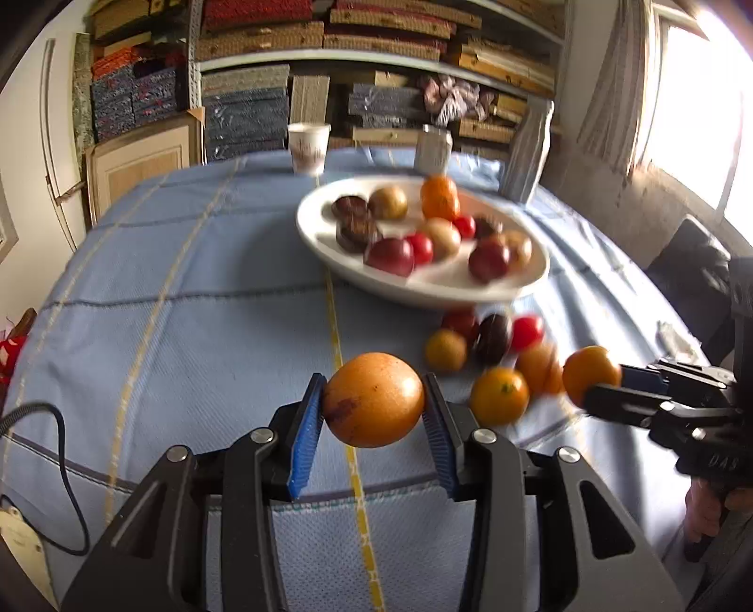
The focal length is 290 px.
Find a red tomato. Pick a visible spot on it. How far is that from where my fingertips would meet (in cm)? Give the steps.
Where the fingertips would meet: pixel (371, 385), depth ≈ 13.1 cm
Red tomato: pixel (422, 245), depth ≈ 23.8 cm
Ahead = object depth - fingertip depth = 23.8 - 13.1 = 10.7 cm
Right of the fingertips ≈ 4.3 cm
Down from the fingertips ≈ -8.9 cm
Straight-line distance = √(ahead² + right² + down²) = √(10.7² + 4.3² + (-8.9)²) = 14.6 cm
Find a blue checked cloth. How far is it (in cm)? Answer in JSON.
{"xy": [184, 321], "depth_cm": 20.0}
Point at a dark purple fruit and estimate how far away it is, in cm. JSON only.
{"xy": [495, 332], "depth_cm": 18.2}
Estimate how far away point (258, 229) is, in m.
0.303
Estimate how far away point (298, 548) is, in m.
0.105
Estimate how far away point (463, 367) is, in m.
0.196
